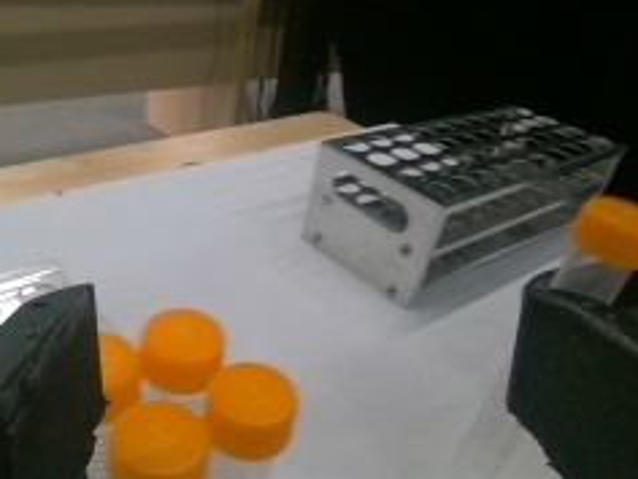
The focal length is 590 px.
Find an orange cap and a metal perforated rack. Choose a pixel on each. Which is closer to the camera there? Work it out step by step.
Orange cap: pixel (252, 399), depth ≈ 12.9 cm
Metal perforated rack: pixel (447, 193), depth ≈ 35.0 cm
Comparison: 12.9 < 35.0
Answer: orange cap
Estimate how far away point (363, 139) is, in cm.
40.1
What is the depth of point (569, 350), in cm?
8.6
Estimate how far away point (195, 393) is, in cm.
14.1
